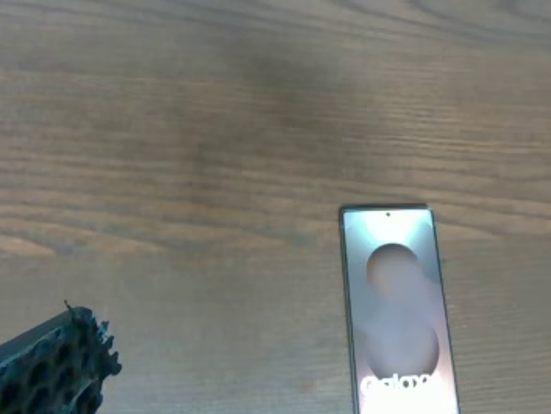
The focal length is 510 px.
which direction should the robot hand go, and how much, to face the phone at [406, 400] straight on 4.3 cm to the right and 23.9 cm down to line up with the phone.
The phone: still ahead of the fingertips after they advance 10 cm in the direction they face? Reply YES or NO. YES
